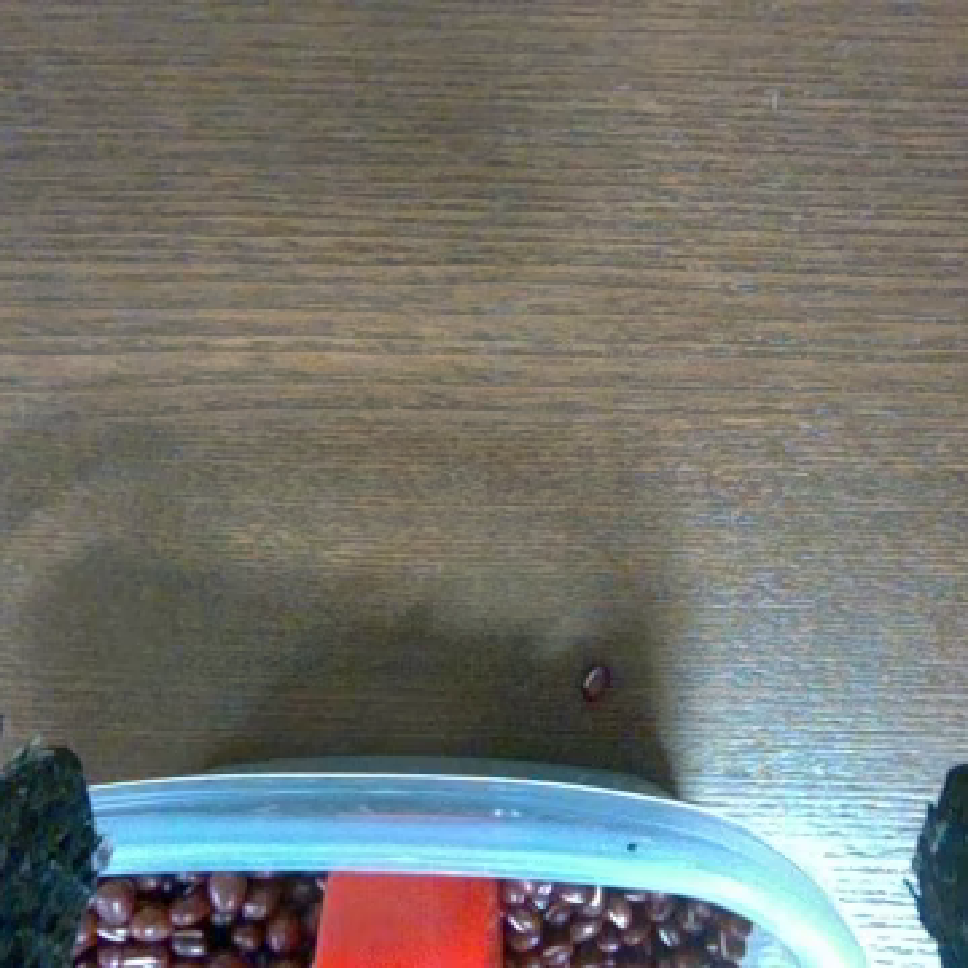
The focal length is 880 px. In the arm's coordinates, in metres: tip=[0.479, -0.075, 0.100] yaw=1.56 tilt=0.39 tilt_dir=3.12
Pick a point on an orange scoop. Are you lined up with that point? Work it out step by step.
Orange scoop: pixel (404, 918)
Going straight down, the gripper lands at: (520, 616)
Error right in the image ~ -0.020 m
Error up in the image ~ -0.041 m
Image right, in the arm's axes = (cos(yaw), sin(yaw)) = (cos(1.56), sin(1.56)) = (0.011, 1.000)
Image up, in the arm's axes = (-sin(yaw), cos(yaw)) = (-1.000, 0.011)
Move = error right * image right + error up * image up = -0.020 * (0.011, 1.000) + (-0.041) * (-1.000, 0.011) = (0.041, -0.020) m
New position = tip + move = (0.479, -0.075) + (0.041, -0.020) = (0.520, -0.095) m
Distance to move = sqrt(0.041**2 + (-0.020)**2) = 0.046 m
Lined up (within 0.02 m)? 0.046 >= 0.02, so no
